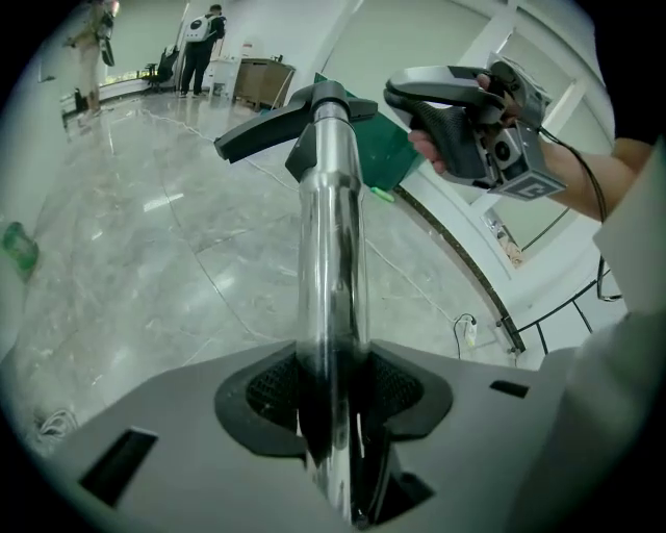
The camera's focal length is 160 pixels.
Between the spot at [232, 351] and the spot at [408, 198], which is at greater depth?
the spot at [408, 198]
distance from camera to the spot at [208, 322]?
29.5 cm
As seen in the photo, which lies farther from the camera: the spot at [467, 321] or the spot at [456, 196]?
the spot at [456, 196]
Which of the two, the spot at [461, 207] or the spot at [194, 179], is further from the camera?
the spot at [461, 207]
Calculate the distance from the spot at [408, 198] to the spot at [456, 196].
51.2 cm
